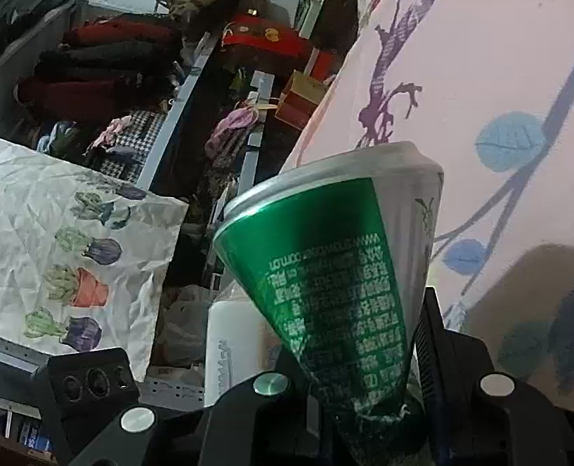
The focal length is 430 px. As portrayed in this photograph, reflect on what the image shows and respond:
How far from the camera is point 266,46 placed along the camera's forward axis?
2052 millimetres

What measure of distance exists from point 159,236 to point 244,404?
3.978ft

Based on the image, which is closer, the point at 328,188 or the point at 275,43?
the point at 328,188

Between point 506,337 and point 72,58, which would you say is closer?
point 506,337

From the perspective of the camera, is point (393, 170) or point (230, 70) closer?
point (393, 170)

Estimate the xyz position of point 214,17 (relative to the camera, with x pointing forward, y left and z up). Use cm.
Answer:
(208.5, 43.0, 111.7)

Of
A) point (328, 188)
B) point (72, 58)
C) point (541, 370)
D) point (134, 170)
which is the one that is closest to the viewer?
point (328, 188)

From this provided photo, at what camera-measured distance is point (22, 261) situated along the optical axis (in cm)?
104.6

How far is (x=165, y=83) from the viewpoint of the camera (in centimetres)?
192.9

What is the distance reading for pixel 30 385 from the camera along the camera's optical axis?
249 mm

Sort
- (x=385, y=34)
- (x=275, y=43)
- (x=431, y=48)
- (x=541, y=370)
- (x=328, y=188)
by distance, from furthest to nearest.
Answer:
1. (x=275, y=43)
2. (x=385, y=34)
3. (x=431, y=48)
4. (x=541, y=370)
5. (x=328, y=188)

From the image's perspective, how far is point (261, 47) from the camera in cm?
204.3

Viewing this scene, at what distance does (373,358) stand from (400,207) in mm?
29

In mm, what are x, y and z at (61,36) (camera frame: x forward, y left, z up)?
(2056, 1353, 1054)

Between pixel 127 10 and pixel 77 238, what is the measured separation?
1904mm

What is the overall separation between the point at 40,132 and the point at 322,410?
84.10 inches

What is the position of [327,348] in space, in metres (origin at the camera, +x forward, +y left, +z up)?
(0.079, -0.007, -0.022)

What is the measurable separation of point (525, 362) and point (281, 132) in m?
1.842

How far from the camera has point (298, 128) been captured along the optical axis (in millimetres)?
1838

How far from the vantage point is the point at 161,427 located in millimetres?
75

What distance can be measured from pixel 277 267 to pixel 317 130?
1.711 feet

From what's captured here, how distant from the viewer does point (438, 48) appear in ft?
0.819

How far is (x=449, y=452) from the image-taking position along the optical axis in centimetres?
6.4
